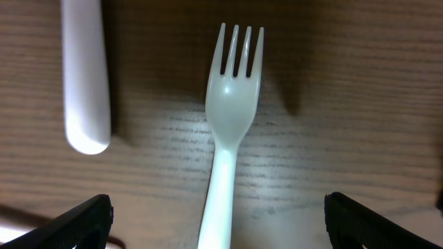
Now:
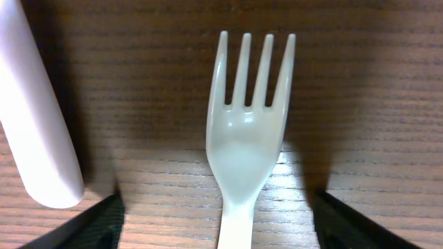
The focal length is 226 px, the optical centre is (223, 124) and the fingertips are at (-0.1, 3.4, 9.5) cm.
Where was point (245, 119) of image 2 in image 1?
[233, 85]
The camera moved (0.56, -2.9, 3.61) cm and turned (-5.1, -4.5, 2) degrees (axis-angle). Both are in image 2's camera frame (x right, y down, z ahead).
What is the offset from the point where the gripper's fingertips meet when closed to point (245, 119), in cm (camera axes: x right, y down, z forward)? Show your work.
In image 1: (233, 85)
Lens distortion: small
With the camera's turn undone = (233, 85) rotated by (5.1, 4.5, -2) degrees = (250, 63)
Shift in y = 63 − 119 = -56 px
Pixels from centre = 63 − 124 = -61 px
Depth = (focal length × move down − pixels from centre × move ahead) ÷ shift = (226 × (-2.9) − (-61) × 3.61) ÷ (-56) = (-655.4 − (-220.21)) ÷ (-56) = -435.19 ÷ (-56) = 7.8 cm
Right of the camera = (x − centre x) × depth ÷ focal length = (245 − 223) × 7.8 ÷ 226 = 0.8 cm
Down from the camera = (y − centre y) × depth ÷ focal length = (119 − 124) × 7.8 ÷ 226 = -0.2 cm
Offset = (right, down, depth) − fingertips = (0.8, -0.2, 7.8) − (-0.1, 3.4, 9.5) = (0.9, -3.6, -1.7) cm
If I closed now, would that point be between the fingertips? no
